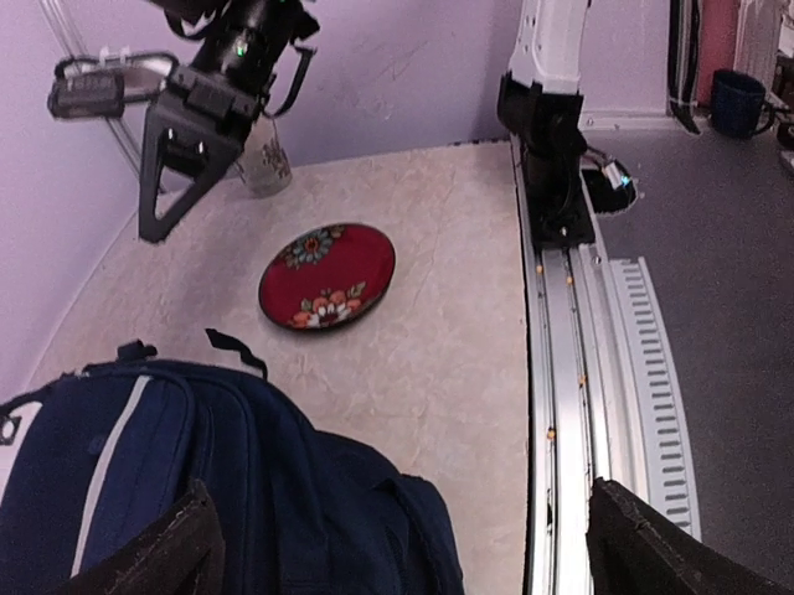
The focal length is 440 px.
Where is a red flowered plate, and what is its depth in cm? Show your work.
Location: (326, 277)
Endpoints: (262, 311), (392, 246)
Span in pixels = sqrt((392 - 262)^2 + (311 - 246)^2) = 145 px
Real span: about 16.0 cm
Distance from the camera = focal length * real span / span in pixels = 440 * 16.0 / 145 = 48.6 cm
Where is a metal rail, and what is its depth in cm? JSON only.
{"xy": [584, 408], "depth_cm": 32.5}
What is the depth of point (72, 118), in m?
0.218
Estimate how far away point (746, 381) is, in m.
0.290
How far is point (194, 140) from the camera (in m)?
0.247
